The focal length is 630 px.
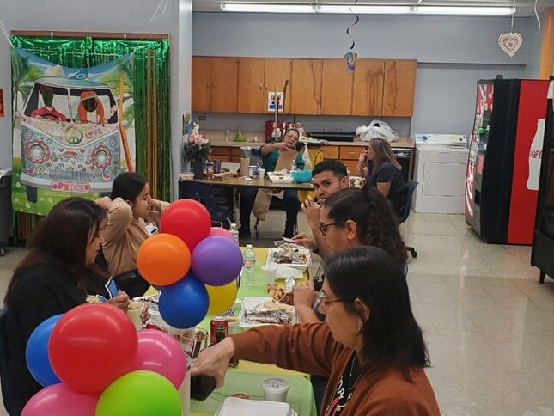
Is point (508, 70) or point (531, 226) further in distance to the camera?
point (508, 70)

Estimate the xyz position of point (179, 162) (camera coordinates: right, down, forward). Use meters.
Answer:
(-1.09, -0.51, 7.02)

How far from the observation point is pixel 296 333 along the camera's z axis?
2137 mm

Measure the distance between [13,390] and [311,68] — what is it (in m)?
8.75

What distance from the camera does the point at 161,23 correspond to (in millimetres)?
6561

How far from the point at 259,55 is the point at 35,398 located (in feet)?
32.4

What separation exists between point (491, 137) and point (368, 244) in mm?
5751

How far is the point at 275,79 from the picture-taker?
10.6 m

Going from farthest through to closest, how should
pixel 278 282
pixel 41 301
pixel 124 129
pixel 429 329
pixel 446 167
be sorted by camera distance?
pixel 446 167, pixel 124 129, pixel 429 329, pixel 278 282, pixel 41 301

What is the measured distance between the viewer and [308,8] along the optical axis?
998 cm

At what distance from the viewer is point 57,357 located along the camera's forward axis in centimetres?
148

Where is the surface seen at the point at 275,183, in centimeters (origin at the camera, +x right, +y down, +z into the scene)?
(-2, -28, 719)

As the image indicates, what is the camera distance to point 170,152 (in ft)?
22.2

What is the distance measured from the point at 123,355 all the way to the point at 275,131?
8769mm

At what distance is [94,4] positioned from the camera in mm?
6563

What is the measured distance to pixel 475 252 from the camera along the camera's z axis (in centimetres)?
763

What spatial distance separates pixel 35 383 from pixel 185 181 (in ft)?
15.1

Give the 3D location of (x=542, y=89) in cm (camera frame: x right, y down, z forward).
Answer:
(321, -143, 771)

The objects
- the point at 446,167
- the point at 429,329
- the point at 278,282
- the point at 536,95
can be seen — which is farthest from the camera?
the point at 446,167

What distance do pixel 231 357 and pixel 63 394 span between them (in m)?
0.67

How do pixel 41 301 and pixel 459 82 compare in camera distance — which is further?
pixel 459 82

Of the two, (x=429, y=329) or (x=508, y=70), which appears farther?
(x=508, y=70)

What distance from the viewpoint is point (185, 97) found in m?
7.24
